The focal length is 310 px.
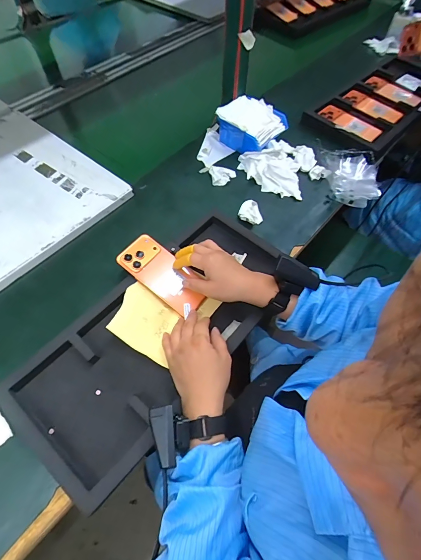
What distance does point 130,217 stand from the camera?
2.033ft

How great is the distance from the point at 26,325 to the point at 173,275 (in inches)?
10.22

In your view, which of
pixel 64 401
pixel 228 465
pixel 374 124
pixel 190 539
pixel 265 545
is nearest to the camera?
pixel 265 545

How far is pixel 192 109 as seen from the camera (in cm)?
87.5

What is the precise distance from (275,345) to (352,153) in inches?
17.97

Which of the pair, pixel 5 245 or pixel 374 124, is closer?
pixel 5 245

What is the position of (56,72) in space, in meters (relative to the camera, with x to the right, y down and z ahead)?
(-0.569, -0.766, 1.153)

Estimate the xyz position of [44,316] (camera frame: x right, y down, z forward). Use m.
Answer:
(-0.284, 0.062, 0.535)

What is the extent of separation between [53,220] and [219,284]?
14.16 inches

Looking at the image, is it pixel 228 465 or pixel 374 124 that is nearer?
pixel 228 465

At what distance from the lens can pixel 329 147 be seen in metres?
0.70

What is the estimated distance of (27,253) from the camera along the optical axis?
1.837ft

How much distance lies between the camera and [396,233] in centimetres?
89.6

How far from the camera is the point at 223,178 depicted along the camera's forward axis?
0.68 m

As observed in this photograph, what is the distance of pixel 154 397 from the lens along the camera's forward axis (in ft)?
1.48

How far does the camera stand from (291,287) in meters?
0.44

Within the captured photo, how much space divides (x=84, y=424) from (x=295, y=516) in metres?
0.31

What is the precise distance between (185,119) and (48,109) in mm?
383

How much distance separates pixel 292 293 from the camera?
45.0cm

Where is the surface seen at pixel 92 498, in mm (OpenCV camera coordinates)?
(-143, 264, 377)

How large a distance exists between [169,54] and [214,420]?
113.3 centimetres

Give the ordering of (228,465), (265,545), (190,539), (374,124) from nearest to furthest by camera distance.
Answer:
(265,545) → (190,539) → (228,465) → (374,124)

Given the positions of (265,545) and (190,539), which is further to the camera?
(190,539)
